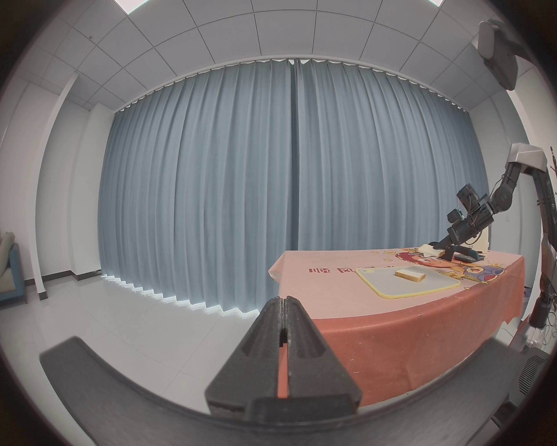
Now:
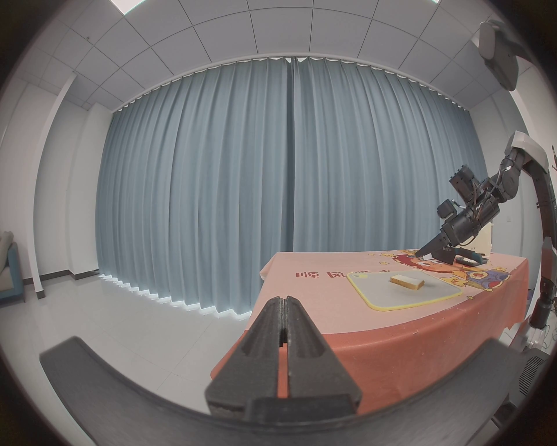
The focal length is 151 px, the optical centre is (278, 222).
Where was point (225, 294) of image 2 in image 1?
[230, 293]
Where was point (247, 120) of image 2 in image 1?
[251, 122]
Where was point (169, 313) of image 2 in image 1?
[174, 312]
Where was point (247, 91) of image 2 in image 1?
[251, 93]
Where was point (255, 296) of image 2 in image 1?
[260, 295]
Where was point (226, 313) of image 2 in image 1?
[231, 311]
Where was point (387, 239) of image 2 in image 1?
[388, 237]
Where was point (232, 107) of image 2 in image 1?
[236, 109]
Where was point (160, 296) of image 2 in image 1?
[165, 296]
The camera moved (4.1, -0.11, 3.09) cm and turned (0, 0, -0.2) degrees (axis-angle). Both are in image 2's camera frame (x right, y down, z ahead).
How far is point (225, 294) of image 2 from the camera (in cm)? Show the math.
Same point in image 1: (230, 293)
Lens distortion: too large to triangulate
Depth by eye ~ 133.5 cm
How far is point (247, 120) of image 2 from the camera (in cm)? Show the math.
Same point in image 1: (251, 122)
Lens distortion: too large to triangulate
Depth by eye ~ 125.0 cm
